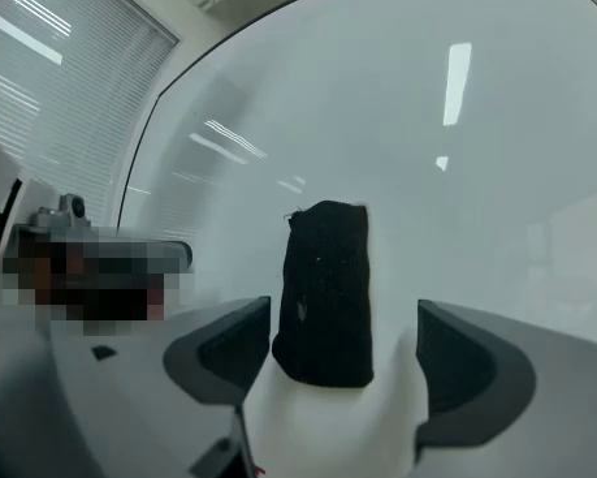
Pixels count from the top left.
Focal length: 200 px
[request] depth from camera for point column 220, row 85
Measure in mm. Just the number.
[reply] 295
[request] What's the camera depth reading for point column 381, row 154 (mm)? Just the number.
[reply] 137
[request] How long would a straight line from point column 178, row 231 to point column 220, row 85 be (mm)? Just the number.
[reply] 266
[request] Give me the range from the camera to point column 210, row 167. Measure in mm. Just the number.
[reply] 261
